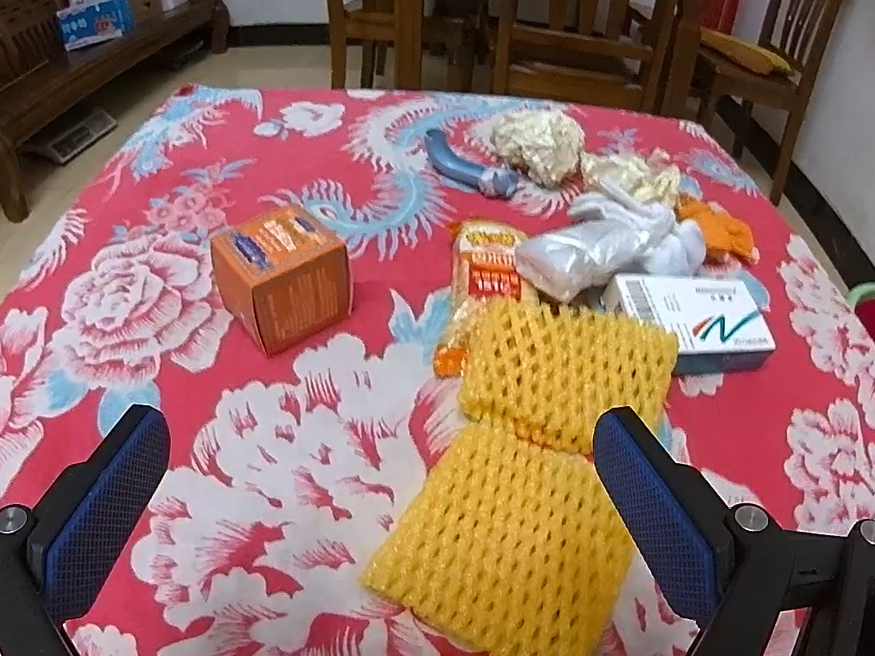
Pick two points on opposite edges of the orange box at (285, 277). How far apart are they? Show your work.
Actual size ≈ 6.2 cm
Edges: (254, 217), (315, 334)
Size in pixels = √((315 - 254)² + (334 - 217)²) = 132 px
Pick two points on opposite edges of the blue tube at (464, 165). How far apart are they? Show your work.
Actual size ≈ 7.3 cm
Edges: (424, 142), (514, 194)
Size in pixels = √((514 - 424)² + (194 - 142)²) = 104 px
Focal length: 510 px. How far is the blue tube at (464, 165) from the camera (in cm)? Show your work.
Distance from the camera = focal length · actual size / size in pixels = 510 · 7.3 / 104 = 35.8 cm
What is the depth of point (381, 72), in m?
2.021
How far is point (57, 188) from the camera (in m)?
1.439
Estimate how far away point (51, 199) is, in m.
1.382
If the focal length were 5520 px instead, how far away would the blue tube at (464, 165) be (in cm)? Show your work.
Distance from the camera = focal length · actual size / size in pixels = 5520 · 7.3 / 104 = 387.5 cm
